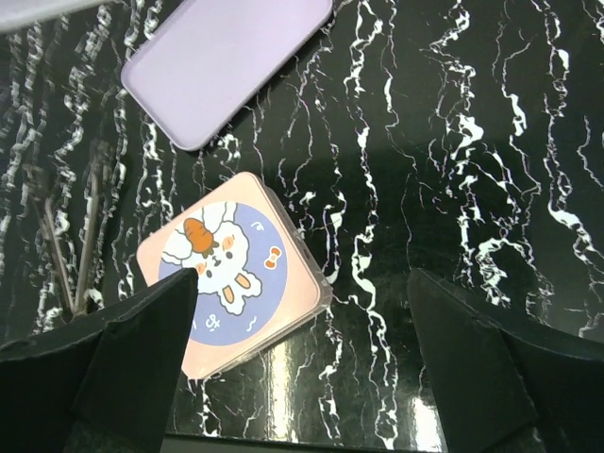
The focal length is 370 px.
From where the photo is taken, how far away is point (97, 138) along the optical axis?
59.5cm

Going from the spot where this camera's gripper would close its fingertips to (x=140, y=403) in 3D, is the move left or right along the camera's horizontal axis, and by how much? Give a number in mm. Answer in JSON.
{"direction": "left", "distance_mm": 43}

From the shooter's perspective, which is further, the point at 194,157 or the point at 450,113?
the point at 194,157

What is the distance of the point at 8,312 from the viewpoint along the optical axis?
1.874 feet

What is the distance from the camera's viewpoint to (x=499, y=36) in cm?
44.6

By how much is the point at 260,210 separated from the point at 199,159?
0.568 ft

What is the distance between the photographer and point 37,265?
0.575m

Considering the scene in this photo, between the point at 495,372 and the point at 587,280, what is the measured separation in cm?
37.5

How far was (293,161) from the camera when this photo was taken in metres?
0.488

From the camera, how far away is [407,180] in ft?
1.447

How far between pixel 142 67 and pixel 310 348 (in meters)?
0.511

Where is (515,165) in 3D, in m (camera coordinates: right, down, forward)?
(0.235, -0.073, 0.410)

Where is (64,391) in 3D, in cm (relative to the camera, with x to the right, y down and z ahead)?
(-4.5, 3.0, 6.8)

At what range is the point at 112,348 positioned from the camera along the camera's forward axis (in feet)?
0.280

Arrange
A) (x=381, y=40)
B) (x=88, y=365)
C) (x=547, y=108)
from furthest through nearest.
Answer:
(x=381, y=40), (x=547, y=108), (x=88, y=365)

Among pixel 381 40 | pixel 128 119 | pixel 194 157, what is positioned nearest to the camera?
pixel 381 40

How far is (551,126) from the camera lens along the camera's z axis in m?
0.408

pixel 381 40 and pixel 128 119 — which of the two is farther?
pixel 128 119

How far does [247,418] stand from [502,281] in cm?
32.8

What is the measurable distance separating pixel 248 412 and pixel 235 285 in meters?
0.160

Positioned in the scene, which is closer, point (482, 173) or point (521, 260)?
point (521, 260)

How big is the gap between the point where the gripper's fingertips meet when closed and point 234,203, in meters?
0.294

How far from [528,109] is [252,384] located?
0.455 m

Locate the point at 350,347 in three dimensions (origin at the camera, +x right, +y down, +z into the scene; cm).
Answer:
(5.1, 13.3, 41.9)

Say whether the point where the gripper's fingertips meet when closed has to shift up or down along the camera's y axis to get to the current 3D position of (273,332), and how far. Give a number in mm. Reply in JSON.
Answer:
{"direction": "down", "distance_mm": 87}

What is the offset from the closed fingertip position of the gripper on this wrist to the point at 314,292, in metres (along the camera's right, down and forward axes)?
(0.011, 0.044, 0.232)

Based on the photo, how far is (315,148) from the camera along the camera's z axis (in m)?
0.483
